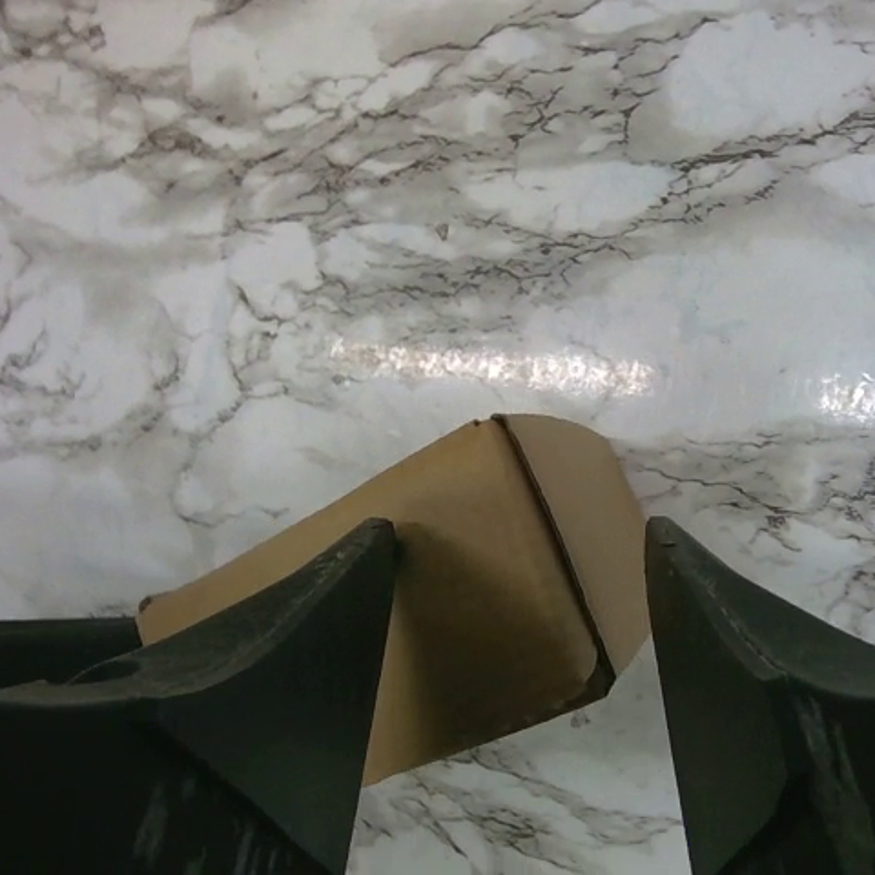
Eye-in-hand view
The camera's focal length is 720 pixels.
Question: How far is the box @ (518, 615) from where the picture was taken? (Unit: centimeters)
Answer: around 14.0 centimetres

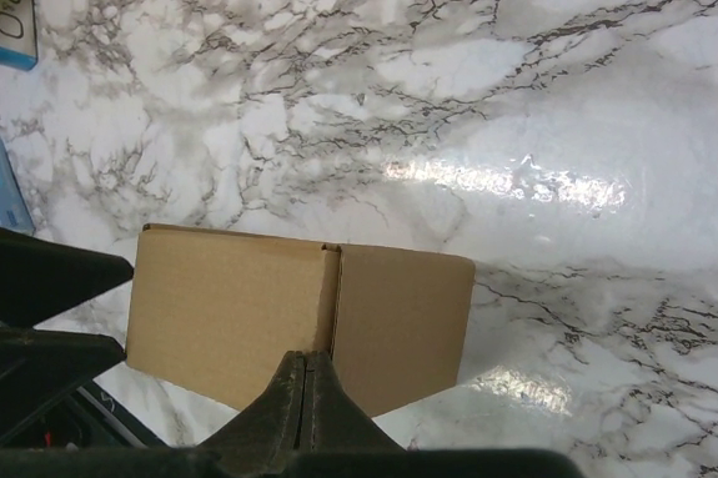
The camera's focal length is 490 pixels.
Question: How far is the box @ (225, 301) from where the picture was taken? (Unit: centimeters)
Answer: around 17.4 centimetres

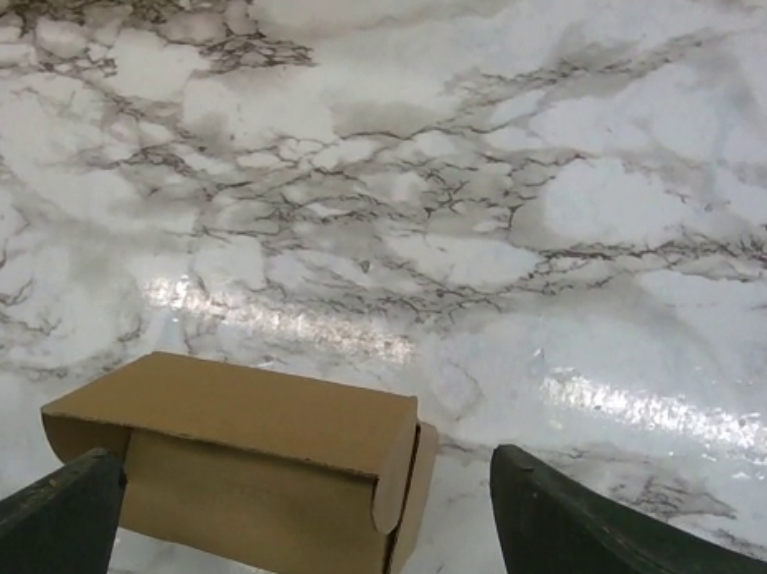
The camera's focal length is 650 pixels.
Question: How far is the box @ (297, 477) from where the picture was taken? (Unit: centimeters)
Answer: around 22.5 centimetres

